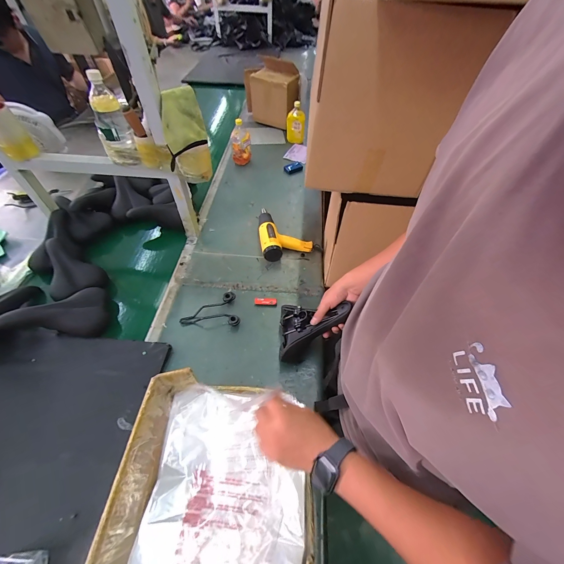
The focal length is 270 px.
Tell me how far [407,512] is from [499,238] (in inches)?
13.08

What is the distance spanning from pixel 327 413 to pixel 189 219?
790 mm

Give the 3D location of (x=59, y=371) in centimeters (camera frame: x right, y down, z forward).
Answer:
(-60.6, 24.5, 72.3)

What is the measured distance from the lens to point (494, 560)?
0.855 feet

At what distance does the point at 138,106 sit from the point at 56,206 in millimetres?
1045

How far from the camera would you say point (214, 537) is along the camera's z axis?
0.496 metres

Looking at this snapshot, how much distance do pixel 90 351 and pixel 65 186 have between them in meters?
0.932

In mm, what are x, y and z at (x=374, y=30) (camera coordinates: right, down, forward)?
(161, -439, 463)

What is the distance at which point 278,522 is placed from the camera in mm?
509

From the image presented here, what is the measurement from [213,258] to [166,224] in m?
0.313

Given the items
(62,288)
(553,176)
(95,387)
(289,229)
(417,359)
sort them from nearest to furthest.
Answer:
(553,176) < (417,359) < (95,387) < (62,288) < (289,229)

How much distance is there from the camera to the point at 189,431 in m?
0.579

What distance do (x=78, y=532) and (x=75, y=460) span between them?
150 millimetres

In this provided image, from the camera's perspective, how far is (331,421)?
23.09 inches

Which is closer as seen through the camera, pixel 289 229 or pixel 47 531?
pixel 47 531

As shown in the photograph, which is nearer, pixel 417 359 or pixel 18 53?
pixel 417 359

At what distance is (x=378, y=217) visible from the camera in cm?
71.5

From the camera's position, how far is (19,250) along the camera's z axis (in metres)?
1.065

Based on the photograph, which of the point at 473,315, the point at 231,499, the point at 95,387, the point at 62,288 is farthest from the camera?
the point at 62,288

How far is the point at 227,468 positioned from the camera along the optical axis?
535mm

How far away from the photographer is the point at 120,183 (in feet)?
3.598

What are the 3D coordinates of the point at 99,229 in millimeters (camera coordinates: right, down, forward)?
(-748, -215, 1090)

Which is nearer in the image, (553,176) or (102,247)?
(553,176)
